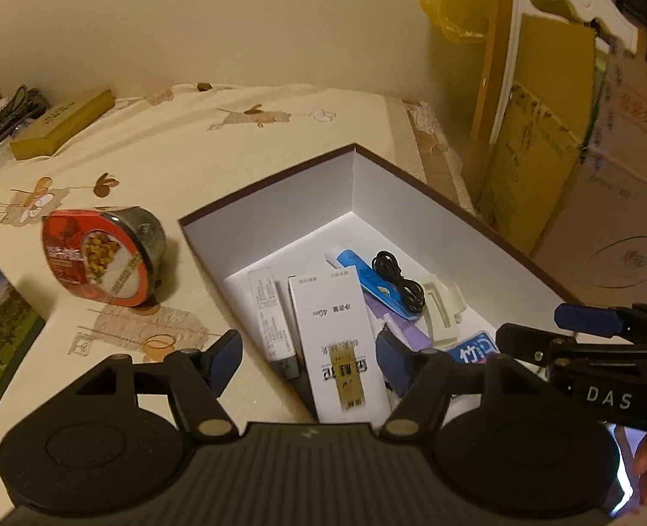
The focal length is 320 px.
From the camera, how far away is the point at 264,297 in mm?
326

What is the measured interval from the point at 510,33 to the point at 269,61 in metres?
0.681

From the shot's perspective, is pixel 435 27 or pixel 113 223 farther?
pixel 435 27

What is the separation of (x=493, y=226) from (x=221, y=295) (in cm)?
45.1

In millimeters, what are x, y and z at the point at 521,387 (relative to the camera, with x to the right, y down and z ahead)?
(57, 36, 74)

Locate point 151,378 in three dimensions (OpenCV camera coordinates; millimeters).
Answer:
(-52, 35, 82)

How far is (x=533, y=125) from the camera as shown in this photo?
1.137 feet

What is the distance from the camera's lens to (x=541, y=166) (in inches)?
12.96

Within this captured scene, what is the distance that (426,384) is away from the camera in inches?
3.17

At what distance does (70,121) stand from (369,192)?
99.3 cm

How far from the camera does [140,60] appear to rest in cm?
80.2

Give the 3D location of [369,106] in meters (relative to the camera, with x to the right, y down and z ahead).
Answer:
(0.123, -0.408, 0.758)

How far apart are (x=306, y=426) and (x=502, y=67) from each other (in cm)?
59.1

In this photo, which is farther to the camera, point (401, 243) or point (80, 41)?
point (80, 41)

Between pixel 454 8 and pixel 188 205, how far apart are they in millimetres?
672

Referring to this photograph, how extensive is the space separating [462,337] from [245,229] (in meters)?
0.286

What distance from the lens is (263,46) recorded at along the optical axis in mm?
766

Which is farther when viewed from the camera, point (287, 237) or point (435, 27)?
point (435, 27)

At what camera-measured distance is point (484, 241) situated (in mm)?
304

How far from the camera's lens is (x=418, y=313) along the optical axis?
0.342m

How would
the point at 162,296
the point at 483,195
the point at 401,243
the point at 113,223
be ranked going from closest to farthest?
the point at 113,223 < the point at 162,296 < the point at 401,243 < the point at 483,195

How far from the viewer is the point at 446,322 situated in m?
0.329

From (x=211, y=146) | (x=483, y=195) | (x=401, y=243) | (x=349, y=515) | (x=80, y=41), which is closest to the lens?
(x=349, y=515)
